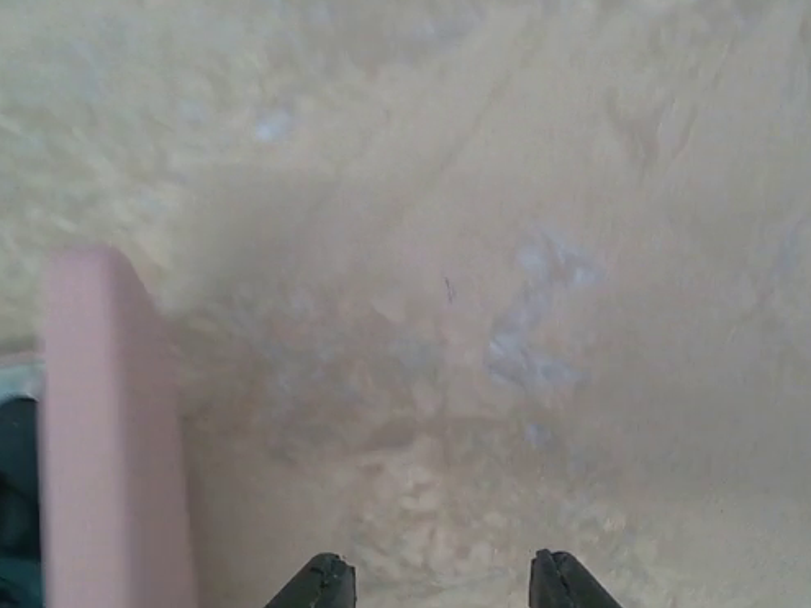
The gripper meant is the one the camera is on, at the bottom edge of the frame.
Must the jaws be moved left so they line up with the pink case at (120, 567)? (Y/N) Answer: Y
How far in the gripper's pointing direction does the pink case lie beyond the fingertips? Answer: 1.5cm
